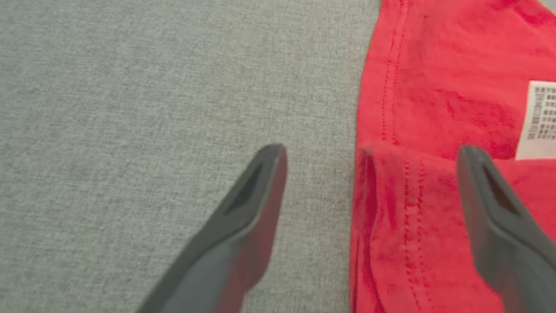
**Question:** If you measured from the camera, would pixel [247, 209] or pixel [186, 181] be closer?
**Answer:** pixel [247, 209]

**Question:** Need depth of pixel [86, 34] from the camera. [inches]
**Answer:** 9.2 in

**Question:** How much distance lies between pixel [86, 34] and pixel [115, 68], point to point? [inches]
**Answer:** 1.4 in

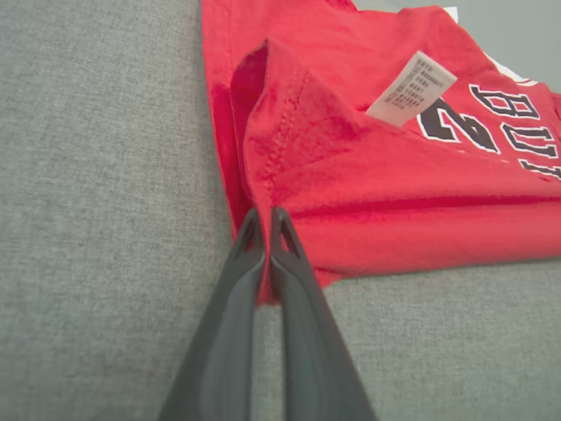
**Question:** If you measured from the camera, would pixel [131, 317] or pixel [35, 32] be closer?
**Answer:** pixel [131, 317]

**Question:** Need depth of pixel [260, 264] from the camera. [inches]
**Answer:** 3.1 in

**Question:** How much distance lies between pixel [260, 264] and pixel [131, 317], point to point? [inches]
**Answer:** 1.9 in

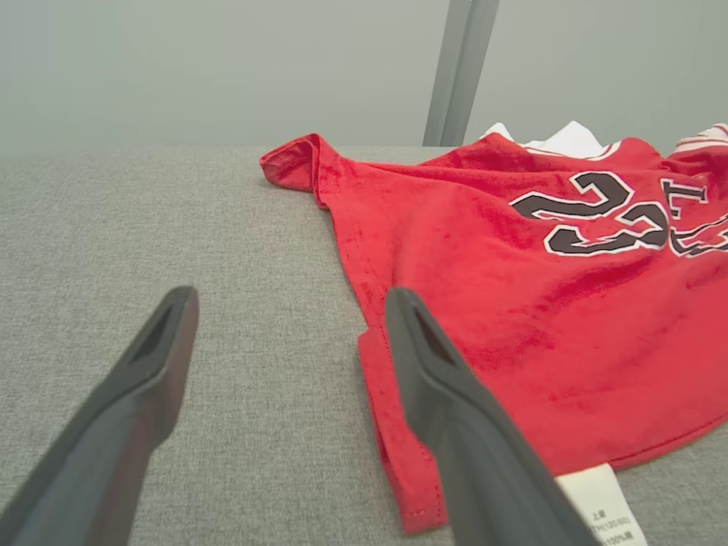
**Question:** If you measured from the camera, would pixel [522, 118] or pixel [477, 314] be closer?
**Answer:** pixel [477, 314]

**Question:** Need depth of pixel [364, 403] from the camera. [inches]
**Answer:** 8.4 in

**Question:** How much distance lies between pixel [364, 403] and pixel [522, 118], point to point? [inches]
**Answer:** 29.5 in

